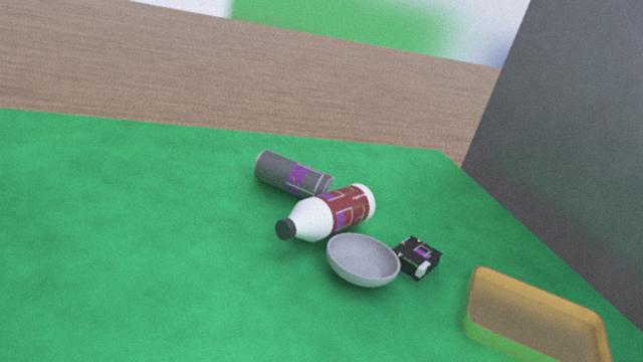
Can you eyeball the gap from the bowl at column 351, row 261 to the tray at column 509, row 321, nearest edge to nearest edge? 101 millimeters
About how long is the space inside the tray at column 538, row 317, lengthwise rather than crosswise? 185 millimeters
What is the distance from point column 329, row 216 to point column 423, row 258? 155 millimeters
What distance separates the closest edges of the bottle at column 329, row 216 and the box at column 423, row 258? 68 millimeters
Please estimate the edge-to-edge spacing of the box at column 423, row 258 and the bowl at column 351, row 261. 5 millimeters
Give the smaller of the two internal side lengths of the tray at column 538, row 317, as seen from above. 149 millimeters
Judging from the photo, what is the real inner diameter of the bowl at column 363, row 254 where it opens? 99 millimeters
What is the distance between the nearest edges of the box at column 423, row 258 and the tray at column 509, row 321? 51 millimeters
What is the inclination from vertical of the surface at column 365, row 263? 88°
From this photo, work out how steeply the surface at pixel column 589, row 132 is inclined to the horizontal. 90°
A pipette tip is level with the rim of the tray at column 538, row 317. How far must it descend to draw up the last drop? 20 millimeters
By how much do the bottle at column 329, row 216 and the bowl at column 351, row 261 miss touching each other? 12 millimeters
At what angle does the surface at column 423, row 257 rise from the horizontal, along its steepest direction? 0°
